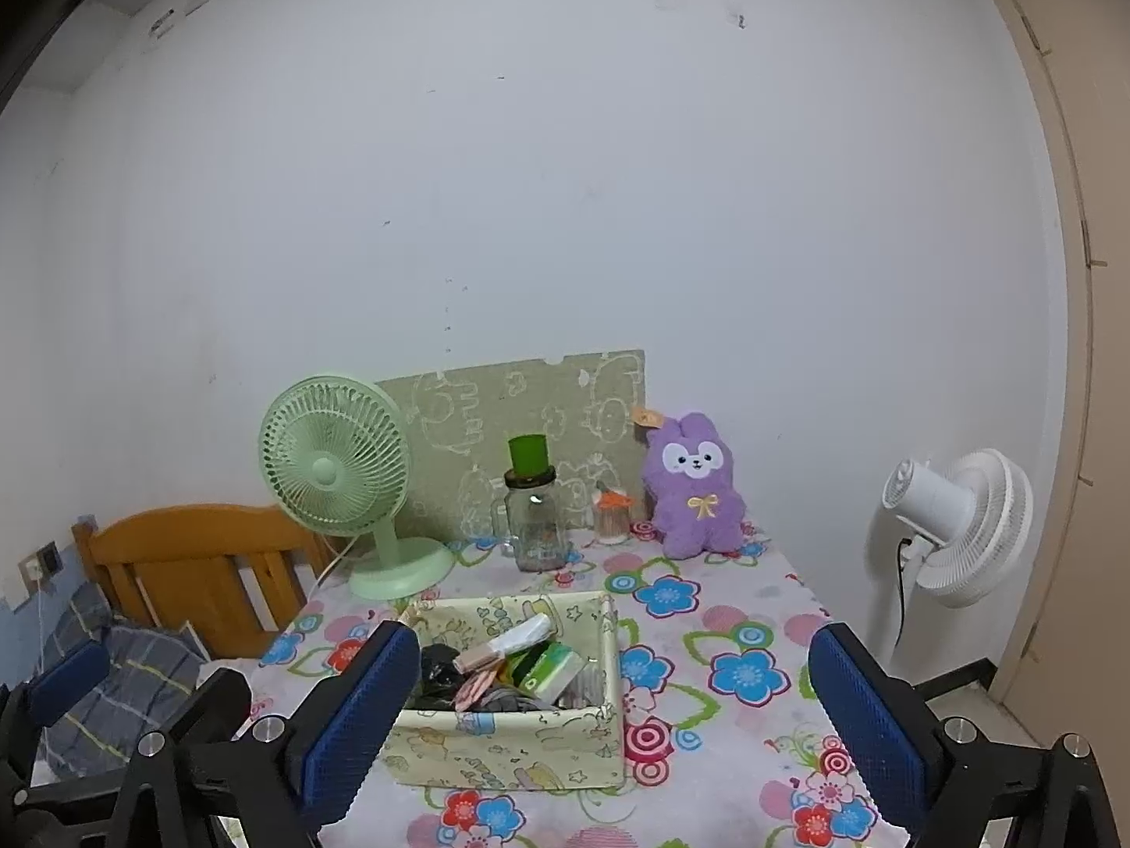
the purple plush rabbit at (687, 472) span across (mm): 121
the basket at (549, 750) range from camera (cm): 30.7
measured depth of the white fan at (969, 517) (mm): 654
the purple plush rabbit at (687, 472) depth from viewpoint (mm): 692
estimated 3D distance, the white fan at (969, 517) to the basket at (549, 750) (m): 0.752
